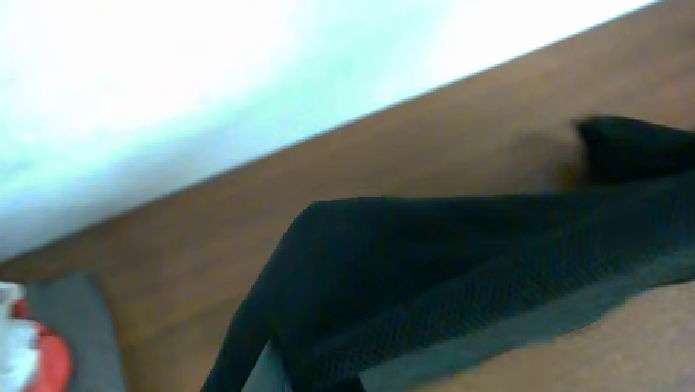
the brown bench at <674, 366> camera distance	43.5 centimeters
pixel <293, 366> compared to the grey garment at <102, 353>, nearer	pixel <293, 366>
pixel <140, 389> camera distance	45.0 centimeters
